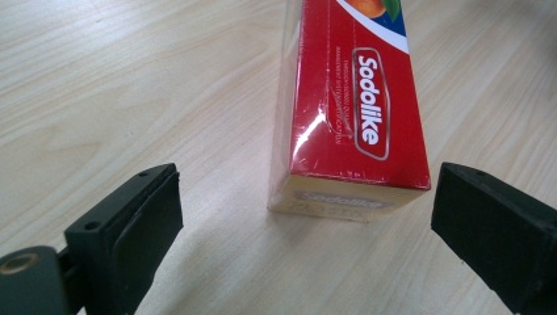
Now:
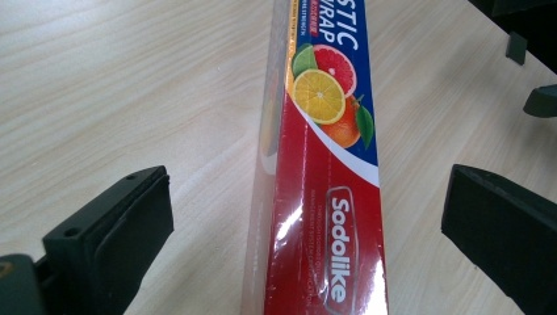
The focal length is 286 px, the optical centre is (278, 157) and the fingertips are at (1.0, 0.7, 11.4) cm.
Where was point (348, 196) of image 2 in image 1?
[376, 56]
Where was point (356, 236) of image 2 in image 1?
[387, 91]
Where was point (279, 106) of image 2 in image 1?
out of view
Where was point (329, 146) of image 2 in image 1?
[353, 14]
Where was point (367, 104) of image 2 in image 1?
out of view
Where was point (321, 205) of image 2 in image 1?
[347, 60]
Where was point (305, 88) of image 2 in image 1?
out of view
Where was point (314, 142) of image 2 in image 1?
[337, 8]
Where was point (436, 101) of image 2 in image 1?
[468, 26]
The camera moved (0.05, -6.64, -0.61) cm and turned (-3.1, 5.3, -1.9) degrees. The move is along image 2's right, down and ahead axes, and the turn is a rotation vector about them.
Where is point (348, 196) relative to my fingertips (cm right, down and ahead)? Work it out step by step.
Same point in image 1: (376, 56)
Lens distortion: small
Corrected for the turn = (376, 56) rotated by (3.1, -5.3, 1.9) degrees = (352, 44)
Shift in y = 44 - 196 = -152 px
Pixels from centre = 44 - 157 = -113 px
Depth = (focal length * move down - pixels from centre * move ahead) / shift = (286 * (-6.64) - (-113) * (-0.61)) / (-152) = (-1899.04 - 68.93) / (-152) = -1967.97 / (-152) = 12.9 cm
Right of the camera = (x - centre x) * depth / focal length = (348 - 278) * 12.9 / 286 = 3.2 cm
Down from the camera = (y - centre y) * depth / focal length = (196 - 157) * 12.9 / 286 = 1.8 cm
From the fingertips = (right, down, depth) - fingertips = (3.2, 1.8, 12.9) - (1.0, 0.7, 11.4) = (2.2, 1.1, 1.5) cm
Between the fingers? maybe
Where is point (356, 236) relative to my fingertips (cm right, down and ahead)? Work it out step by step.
Same point in image 1: (387, 91)
Lens distortion: small
Corrected for the turn = (387, 91) rotated by (3.1, -5.3, 1.9) degrees = (361, 80)
Shift in y = 80 - 236 = -156 px
Pixels from centre = 80 - 157 = -77 px
Depth = (focal length * move down - pixels from centre * move ahead) / shift = (286 * (-6.64) - (-77) * (-0.61)) / (-156) = (-1899.04 - 46.97) / (-156) = -1946.01 / (-156) = 12.5 cm
Right of the camera = (x - centre x) * depth / focal length = (356 - 278) * 12.5 / 286 = 3.4 cm
Down from the camera = (y - centre y) * depth / focal length = (236 - 157) * 12.5 / 286 = 3.5 cm
From the fingertips = (right, down, depth) - fingertips = (3.4, 3.5, 12.5) - (1.0, 0.7, 11.4) = (2.4, 2.8, 1.1) cm
Between the fingers? no
